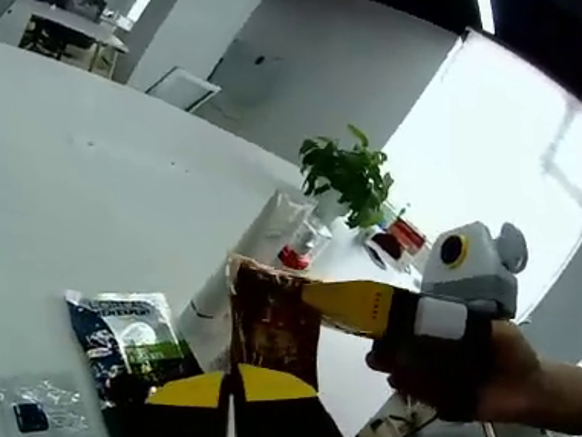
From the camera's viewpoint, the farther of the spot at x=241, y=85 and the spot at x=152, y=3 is the spot at x=241, y=85.
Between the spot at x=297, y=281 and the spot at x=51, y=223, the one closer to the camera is the spot at x=297, y=281.
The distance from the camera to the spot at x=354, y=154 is 1.1 metres.
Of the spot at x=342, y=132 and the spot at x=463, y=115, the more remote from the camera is the spot at x=342, y=132.
